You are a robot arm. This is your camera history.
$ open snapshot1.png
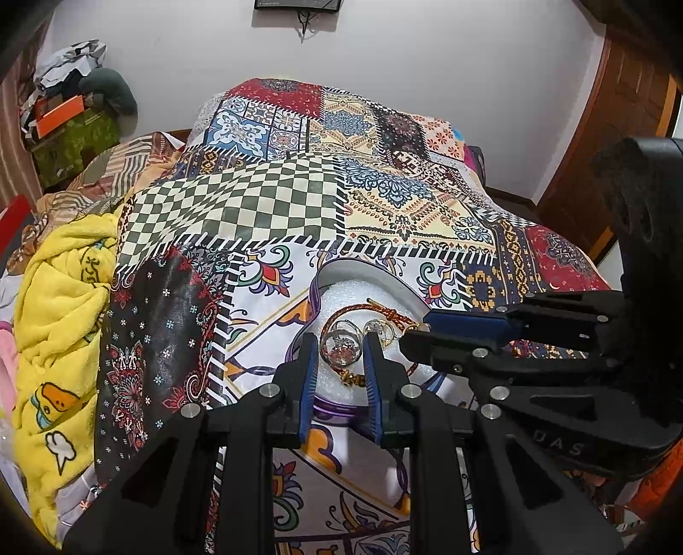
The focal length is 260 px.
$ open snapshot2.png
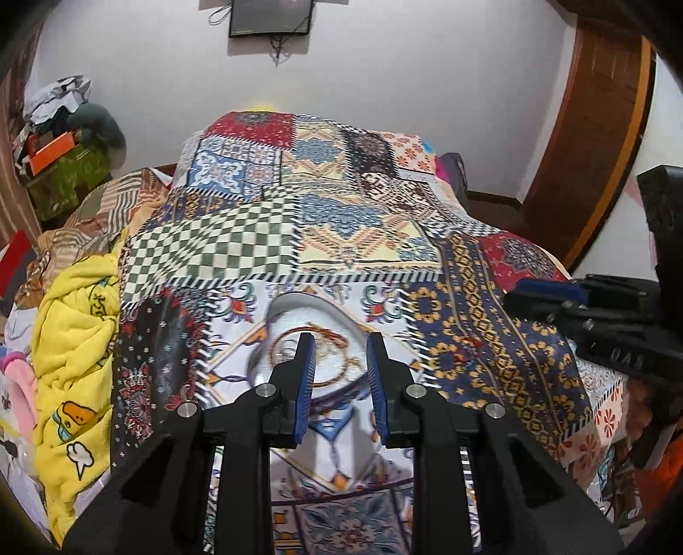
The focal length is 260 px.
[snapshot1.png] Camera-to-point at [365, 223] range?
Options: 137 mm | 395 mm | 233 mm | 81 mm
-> 233 mm
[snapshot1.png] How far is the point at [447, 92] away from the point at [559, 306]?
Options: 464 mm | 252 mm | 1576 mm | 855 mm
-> 1576 mm
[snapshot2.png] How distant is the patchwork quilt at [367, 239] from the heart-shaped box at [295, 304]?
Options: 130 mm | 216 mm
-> 130 mm
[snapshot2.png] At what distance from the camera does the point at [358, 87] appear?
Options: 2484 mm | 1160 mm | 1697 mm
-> 1160 mm
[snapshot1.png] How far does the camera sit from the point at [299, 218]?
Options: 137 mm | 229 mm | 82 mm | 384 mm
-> 229 mm
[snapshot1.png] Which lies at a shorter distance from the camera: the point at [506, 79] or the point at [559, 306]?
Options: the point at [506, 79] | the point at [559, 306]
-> the point at [559, 306]
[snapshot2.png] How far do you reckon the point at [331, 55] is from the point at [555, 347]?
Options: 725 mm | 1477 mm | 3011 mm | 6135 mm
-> 1477 mm
